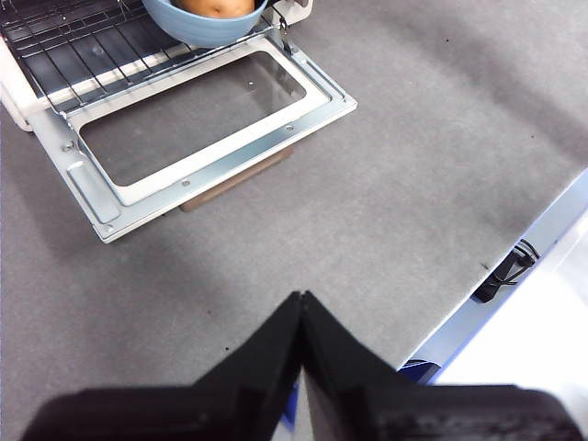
**Question:** From the camera's own point of view, is the oven seen at [148, 119] toward its right or left?
**Answer:** left

**Question:** If I poke the blue bowl seen at [190, 28] on its right side, will it slide toward the centre of the photo?
**Answer:** no

**Question:** Suppose a robot drags the blue bowl seen at [190, 28] a little to the right. Relative to the image, is that away from the centre or toward the centre?
**Answer:** toward the centre

**Question:** Suppose the oven seen at [148, 119] is slid to the left in the camera's view while the gripper stays still. Relative to the gripper, is the oven seen at [148, 119] moving away from it or toward it?
**Answer:** away from it

